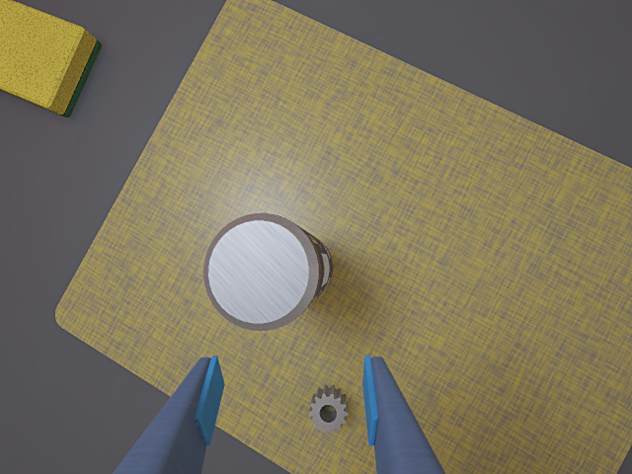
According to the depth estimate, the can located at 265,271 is 0.162 meters from the camera.
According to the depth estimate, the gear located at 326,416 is 0.276 meters from the camera.
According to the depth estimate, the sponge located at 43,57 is 0.306 meters from the camera.
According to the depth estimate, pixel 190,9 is 0.323 meters from the camera.
